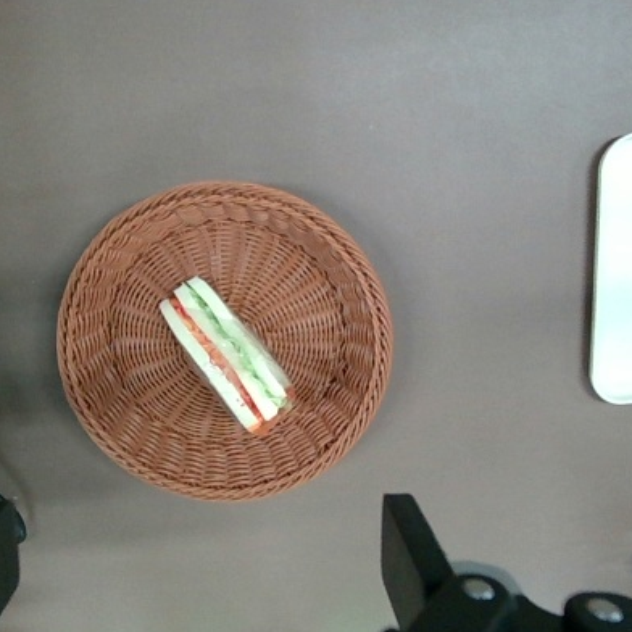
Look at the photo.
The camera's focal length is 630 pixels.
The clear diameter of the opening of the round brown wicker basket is 0.275 m.
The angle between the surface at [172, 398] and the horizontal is 3 deg.
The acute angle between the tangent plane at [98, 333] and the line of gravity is 33 deg.
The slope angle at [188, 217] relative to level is 56 deg.
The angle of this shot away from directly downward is 16 deg.
